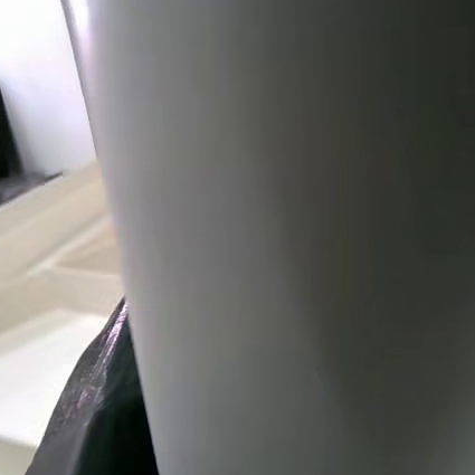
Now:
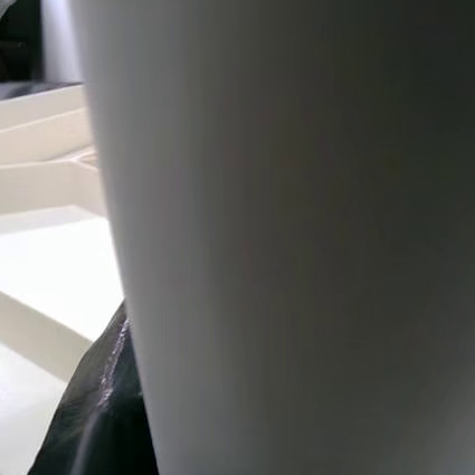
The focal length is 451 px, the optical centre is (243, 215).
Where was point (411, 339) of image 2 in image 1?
out of view
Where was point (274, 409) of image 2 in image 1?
out of view
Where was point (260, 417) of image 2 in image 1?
out of view
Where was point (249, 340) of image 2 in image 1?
out of view
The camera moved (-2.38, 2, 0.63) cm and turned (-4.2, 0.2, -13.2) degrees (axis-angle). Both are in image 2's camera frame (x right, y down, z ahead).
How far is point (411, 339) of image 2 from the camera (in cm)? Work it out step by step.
Match in image 1: out of view, so can't triangulate
Estimated depth ≈ 5.3 cm
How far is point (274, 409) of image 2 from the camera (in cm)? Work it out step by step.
Match in image 1: out of view, so can't triangulate
Estimated depth ≈ 5.9 cm
